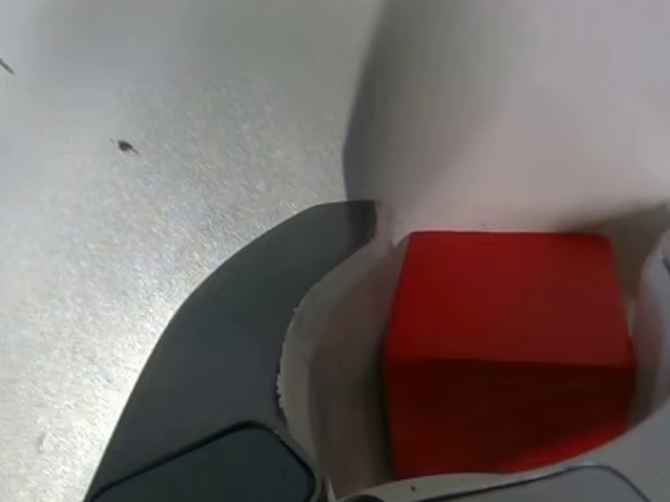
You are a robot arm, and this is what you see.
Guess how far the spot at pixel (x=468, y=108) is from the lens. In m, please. 0.122 metres or so.
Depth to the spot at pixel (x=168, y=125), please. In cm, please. Maybe 13.8 centimetres.
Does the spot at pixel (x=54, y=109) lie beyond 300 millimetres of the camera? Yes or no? no
